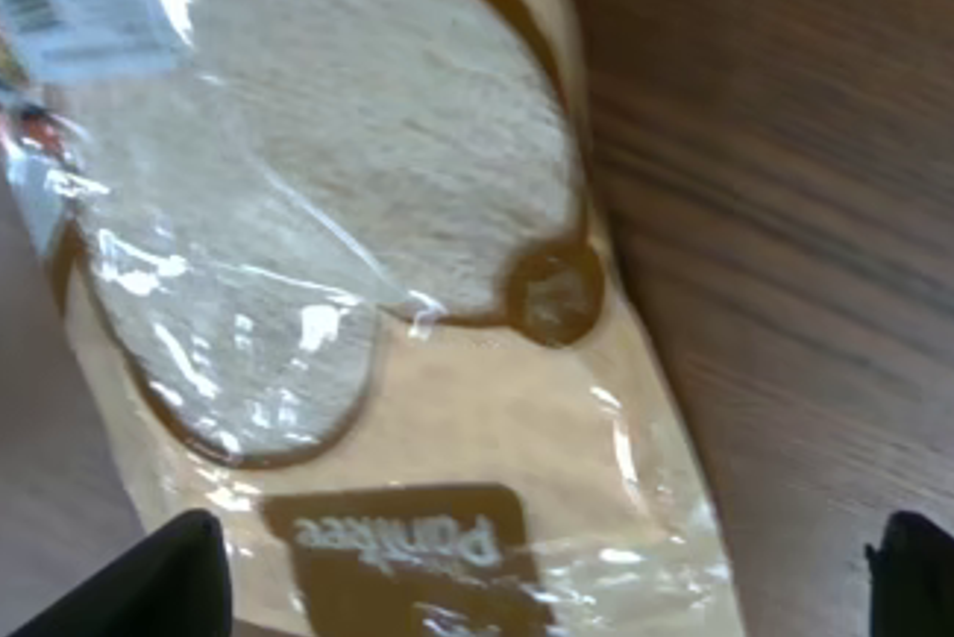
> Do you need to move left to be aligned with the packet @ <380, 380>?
Yes.
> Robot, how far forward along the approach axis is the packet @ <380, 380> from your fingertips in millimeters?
108 millimeters.
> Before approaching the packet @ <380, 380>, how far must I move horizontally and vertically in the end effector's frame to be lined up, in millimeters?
36 millimeters to the left, 51 millimeters down.
